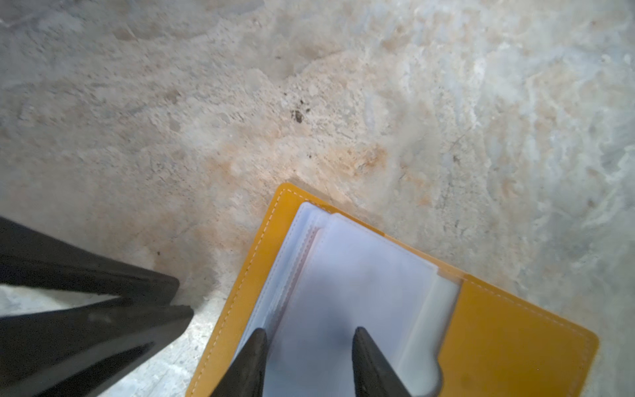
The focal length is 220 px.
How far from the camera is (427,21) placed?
4.86 inches

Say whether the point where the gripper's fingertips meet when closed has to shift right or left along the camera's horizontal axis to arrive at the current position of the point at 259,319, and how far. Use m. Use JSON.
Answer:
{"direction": "left", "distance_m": 0.021}

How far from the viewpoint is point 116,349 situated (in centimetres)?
6.6

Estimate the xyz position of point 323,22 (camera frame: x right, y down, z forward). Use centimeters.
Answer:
(0.9, -9.4, 11.7)

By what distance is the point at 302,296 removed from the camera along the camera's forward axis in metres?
0.11

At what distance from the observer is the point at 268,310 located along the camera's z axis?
0.11 meters

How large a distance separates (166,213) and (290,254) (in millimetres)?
62

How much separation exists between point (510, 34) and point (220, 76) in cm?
16.5

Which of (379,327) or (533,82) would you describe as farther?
(533,82)

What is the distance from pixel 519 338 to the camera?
0.12 meters

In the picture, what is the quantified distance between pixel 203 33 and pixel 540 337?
0.770 feet

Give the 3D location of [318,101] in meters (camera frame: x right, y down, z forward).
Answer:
(0.006, -0.055, 0.116)

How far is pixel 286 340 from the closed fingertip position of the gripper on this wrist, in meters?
0.01

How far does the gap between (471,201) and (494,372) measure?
86 millimetres

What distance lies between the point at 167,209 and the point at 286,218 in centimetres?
5.6

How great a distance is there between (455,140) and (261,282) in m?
0.13

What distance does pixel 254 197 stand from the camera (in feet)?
0.36

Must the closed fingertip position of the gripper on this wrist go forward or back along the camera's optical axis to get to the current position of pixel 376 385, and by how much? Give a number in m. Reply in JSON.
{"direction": "back", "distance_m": 0.031}

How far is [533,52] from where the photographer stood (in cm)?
13.0

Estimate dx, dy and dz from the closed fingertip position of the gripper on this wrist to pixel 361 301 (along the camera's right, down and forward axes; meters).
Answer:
(0.028, -0.010, 0.015)

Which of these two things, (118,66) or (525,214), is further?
(525,214)

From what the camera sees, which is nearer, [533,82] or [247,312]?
[247,312]

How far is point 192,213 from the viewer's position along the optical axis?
0.11m

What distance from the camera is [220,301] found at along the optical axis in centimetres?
10.7

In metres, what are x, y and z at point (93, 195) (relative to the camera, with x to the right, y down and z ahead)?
(-0.098, -0.008, 0.103)
